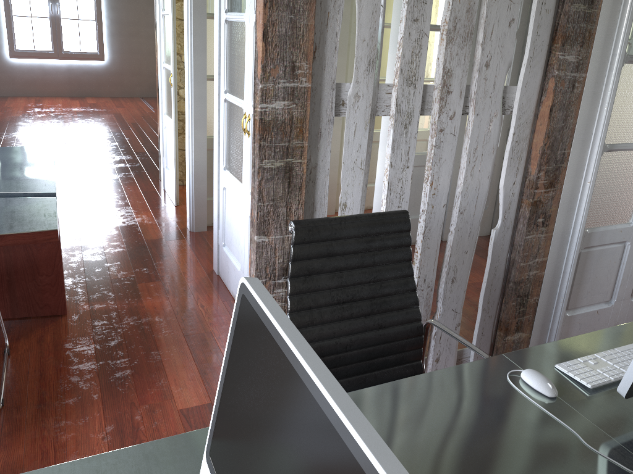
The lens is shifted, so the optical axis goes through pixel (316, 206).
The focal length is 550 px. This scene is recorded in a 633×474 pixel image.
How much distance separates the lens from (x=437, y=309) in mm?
2472

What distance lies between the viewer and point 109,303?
3.12 m

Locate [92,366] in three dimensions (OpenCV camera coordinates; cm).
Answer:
(-105, 75, 256)

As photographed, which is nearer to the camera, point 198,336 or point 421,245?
point 421,245

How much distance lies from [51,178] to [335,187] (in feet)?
7.71

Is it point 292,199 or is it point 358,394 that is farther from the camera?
point 292,199

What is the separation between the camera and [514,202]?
245 centimetres

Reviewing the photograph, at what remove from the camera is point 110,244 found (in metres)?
3.91

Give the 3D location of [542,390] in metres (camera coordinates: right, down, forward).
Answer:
(0.57, 0.46, 1.38)

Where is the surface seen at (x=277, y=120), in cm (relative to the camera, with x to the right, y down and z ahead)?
(-13, -28, 180)

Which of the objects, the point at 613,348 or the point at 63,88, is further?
the point at 63,88

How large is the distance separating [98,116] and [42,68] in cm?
240

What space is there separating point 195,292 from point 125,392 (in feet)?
3.16

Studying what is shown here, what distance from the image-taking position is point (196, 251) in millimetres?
3895

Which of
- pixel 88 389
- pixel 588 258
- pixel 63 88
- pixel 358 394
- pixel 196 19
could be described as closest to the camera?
pixel 358 394

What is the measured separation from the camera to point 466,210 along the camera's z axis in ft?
7.67

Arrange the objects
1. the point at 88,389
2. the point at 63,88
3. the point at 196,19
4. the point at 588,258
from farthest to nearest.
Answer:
the point at 63,88, the point at 196,19, the point at 588,258, the point at 88,389

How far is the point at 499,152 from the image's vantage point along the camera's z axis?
434 cm

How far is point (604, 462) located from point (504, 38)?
5.09ft

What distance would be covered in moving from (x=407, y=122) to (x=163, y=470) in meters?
1.45

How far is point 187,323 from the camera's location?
298 centimetres

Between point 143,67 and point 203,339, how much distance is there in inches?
358

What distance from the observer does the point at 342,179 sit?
6.66ft
